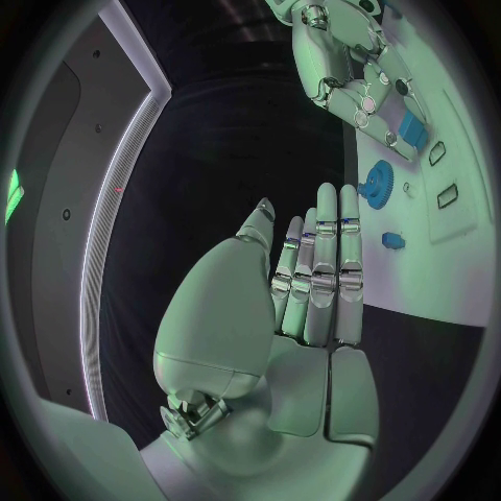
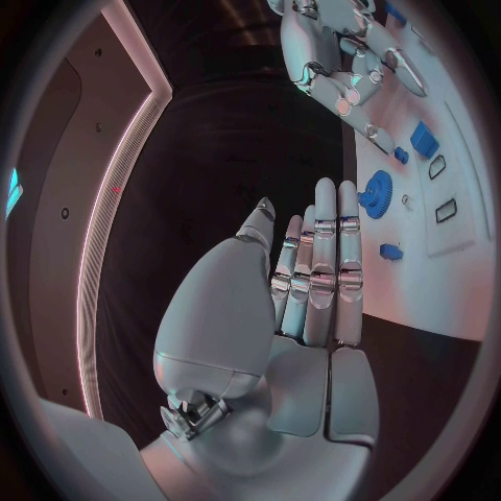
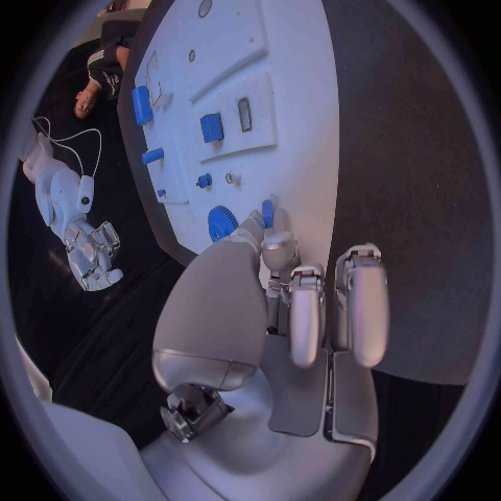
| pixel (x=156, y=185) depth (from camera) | 28 cm |
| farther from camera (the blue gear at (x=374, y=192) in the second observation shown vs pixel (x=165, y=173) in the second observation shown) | pixel (x=165, y=173) in the second observation shown |
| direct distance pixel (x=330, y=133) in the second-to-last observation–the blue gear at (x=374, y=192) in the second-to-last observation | 71 cm |
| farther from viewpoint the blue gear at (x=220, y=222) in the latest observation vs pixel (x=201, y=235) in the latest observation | pixel (x=201, y=235) in the latest observation |
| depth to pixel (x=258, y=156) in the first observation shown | 67 cm |
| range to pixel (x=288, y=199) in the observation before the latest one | 64 cm |
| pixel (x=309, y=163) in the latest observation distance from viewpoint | 11 cm |
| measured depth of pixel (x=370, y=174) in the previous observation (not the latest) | 20 cm |
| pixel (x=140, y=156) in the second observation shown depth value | 82 cm |
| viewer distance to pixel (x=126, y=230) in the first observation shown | 79 cm |
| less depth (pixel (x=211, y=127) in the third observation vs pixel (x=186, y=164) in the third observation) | pixel (x=211, y=127) in the third observation |
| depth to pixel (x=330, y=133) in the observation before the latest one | 63 cm |
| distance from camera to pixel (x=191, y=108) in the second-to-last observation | 78 cm |
